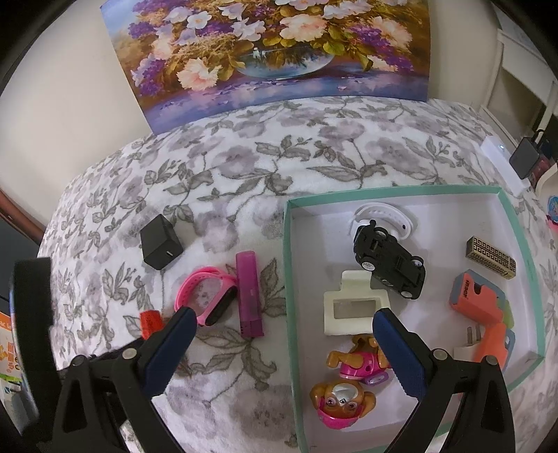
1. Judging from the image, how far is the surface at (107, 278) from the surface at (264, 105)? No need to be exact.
~39 cm
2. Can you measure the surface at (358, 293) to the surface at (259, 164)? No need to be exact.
~20 cm
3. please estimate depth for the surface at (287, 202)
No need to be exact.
~19 cm
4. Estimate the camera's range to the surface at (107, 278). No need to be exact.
~23 cm
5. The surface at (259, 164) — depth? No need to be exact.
~26 cm
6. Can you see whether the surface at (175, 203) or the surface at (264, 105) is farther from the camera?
The surface at (264, 105)
